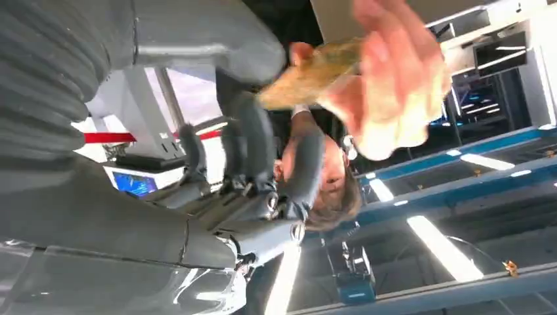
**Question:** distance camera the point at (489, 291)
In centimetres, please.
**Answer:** That's 200.5 cm.

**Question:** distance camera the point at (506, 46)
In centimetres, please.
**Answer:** That's 259.2 cm.

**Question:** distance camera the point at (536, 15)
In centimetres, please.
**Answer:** That's 240.6 cm.

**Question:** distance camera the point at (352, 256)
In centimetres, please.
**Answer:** That's 222.0 cm.

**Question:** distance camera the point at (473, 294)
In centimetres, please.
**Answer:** That's 202.8 cm.

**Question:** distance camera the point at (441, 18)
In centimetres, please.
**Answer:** That's 24.4 cm.

